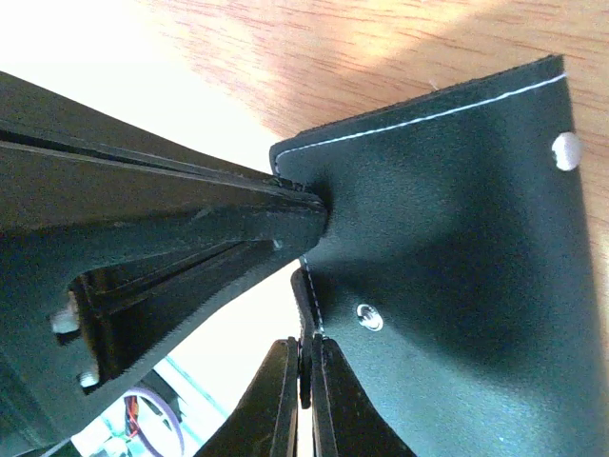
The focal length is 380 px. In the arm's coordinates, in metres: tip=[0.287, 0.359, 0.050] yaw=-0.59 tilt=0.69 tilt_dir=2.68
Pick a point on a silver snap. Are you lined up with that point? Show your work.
Silver snap: pixel (368, 318)
Spot straight below the gripper: (350, 313)
Offset right in the picture ≈ 0.006 m
Offset up in the picture ≈ 0.003 m
Picture right, in the arm's axes = (cos(yaw), sin(yaw)) = (cos(-0.59), sin(-0.59)) = (0.831, -0.556)
Picture up, in the arm's axes = (-sin(yaw), cos(yaw)) = (0.556, 0.831)
Move = offset right × picture right + offset up × picture up = 0.006 × (0.831, -0.556) + 0.003 × (0.556, 0.831) = (0.007, -0.001) m
Goal = tip + move = (0.287, 0.359) + (0.007, -0.001) = (0.294, 0.358) m
Distance to move = √(0.007² + (-0.001)²) = 0.007 m
Lined up (within 0.02 m)? 0.007 < 0.02, so yes
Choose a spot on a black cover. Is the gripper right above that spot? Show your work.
Black cover: pixel (458, 233)
Spot straight below the gripper: (350, 313)
Offset right in the picture ≈ 0.023 m
Offset up in the picture ≈ 0.037 m
Picture right, in the arm's axes = (cos(yaw), sin(yaw)) = (cos(-0.59), sin(-0.59)) = (0.831, -0.556)
Picture up, in the arm's axes = (-sin(yaw), cos(yaw)) = (0.556, 0.831)
Move = offset right × picture right + offset up × picture up = 0.023 × (0.831, -0.556) + 0.037 × (0.556, 0.831) = (0.040, 0.018) m
Goal = tip + move = (0.287, 0.359) + (0.040, 0.018) = (0.327, 0.377) m
Distance to move = √(0.040² + 0.018²) = 0.044 m
Lined up (within 0.02 m)? 0.044 ≥ 0.02, so no
